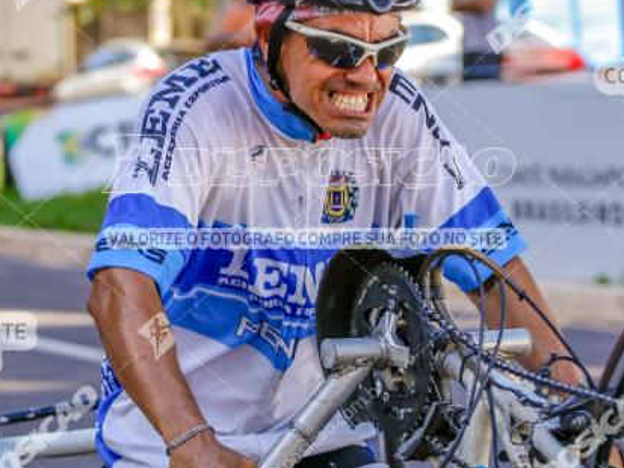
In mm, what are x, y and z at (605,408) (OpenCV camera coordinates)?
(413, 246, 2898)

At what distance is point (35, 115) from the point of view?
737 inches

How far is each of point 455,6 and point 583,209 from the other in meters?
4.13

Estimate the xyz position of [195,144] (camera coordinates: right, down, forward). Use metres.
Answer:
(-0.20, -0.15, 3.49)

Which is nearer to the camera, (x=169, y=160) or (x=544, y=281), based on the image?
(x=169, y=160)

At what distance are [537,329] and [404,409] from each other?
327 mm

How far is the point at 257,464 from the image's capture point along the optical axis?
11.0 ft

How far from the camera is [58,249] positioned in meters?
16.1

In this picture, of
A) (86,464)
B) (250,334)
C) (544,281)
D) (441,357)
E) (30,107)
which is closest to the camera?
(441,357)

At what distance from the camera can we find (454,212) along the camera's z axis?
3647mm

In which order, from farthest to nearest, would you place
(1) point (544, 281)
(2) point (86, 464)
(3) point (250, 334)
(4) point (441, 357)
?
(1) point (544, 281)
(2) point (86, 464)
(3) point (250, 334)
(4) point (441, 357)

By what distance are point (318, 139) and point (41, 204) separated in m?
14.3

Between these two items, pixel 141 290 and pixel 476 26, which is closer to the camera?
pixel 141 290

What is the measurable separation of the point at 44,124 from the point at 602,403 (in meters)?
16.0

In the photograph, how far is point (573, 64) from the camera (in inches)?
908

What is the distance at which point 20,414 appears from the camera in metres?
4.05

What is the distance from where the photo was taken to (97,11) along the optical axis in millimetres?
45889

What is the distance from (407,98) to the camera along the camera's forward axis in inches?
146

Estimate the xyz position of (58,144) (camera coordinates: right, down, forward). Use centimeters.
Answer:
(-229, -81, 1854)

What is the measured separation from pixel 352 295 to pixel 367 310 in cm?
7

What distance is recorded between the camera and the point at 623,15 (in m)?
30.6

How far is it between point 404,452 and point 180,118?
0.71m

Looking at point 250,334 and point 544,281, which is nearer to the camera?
point 250,334
